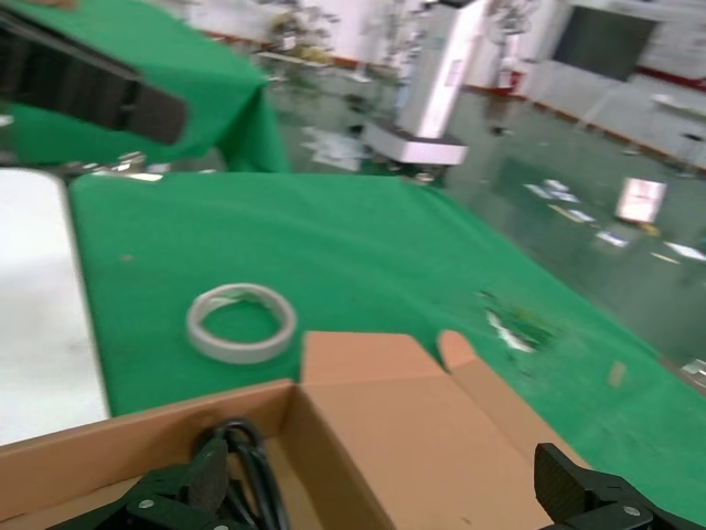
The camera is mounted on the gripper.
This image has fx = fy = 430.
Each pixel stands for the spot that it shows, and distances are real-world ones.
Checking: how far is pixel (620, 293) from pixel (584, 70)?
Around 461.1 cm.

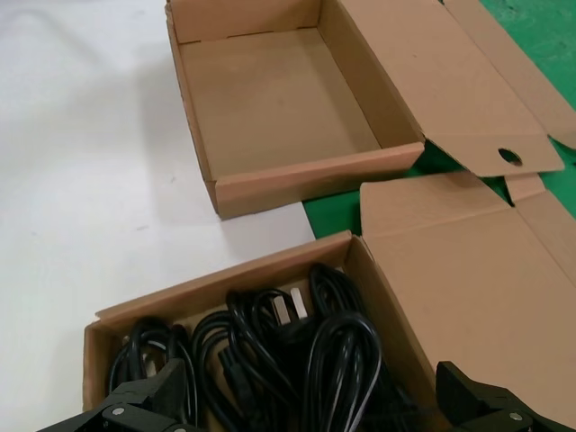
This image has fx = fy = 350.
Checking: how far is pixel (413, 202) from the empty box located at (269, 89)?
Around 20.2 cm.

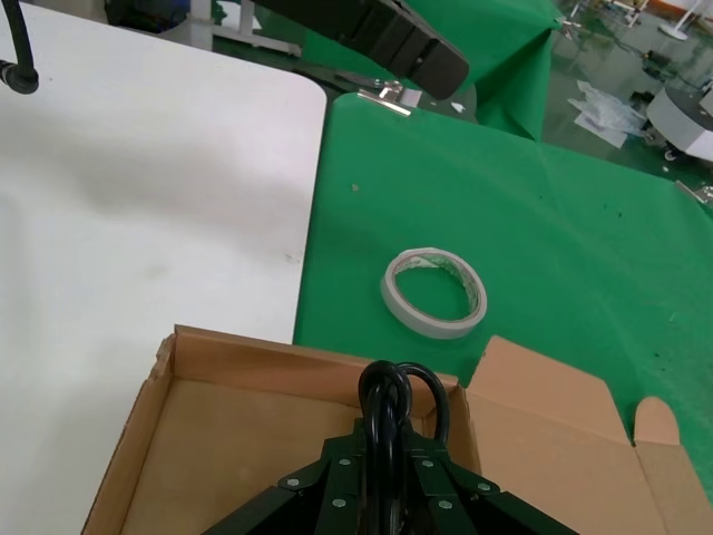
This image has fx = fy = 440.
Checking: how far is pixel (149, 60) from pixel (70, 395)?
Around 41.6 cm.

